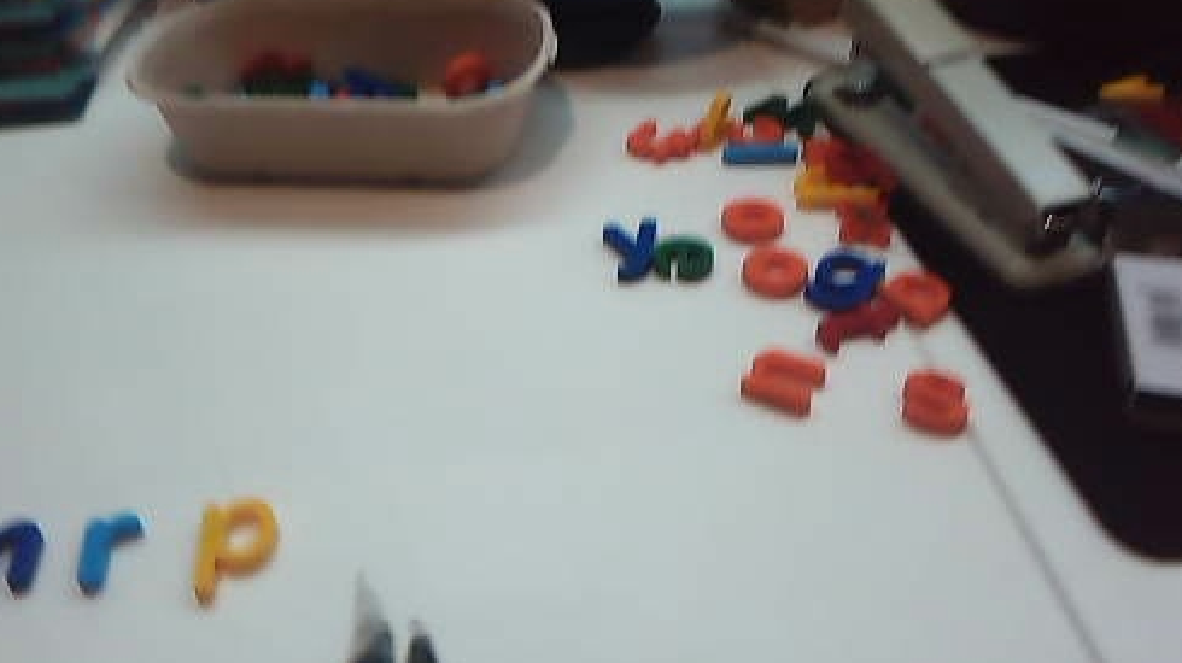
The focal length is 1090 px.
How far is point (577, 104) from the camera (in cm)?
53.3
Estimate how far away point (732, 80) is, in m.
0.54
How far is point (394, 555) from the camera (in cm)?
32.6
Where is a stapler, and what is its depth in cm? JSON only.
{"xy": [922, 100], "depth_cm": 43.7}
